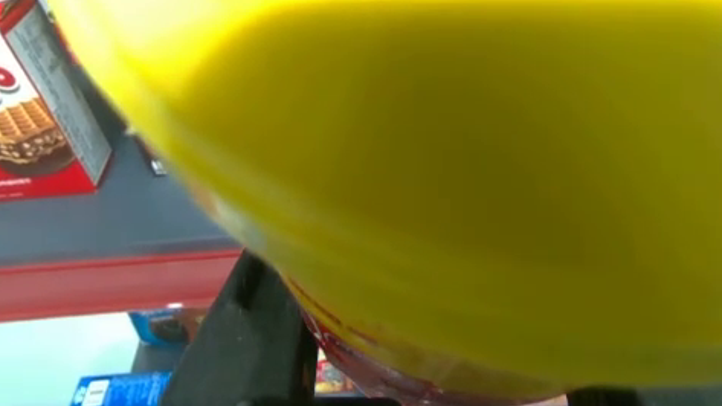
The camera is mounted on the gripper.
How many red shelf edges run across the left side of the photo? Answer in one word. One
Along the viewing direction, how far away is the spot at [109, 191]? 393 millimetres
Does the gap between the lens and the spot at [40, 254] exceed 450 millimetres? Return a boolean. false
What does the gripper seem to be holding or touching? A large, smooth yellow object
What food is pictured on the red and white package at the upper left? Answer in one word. Wafer
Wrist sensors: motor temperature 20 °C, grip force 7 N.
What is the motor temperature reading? The motor temperature is 20 °C.
How far is the wafer box located at [0, 104] from me, looking through this camera? 339 millimetres
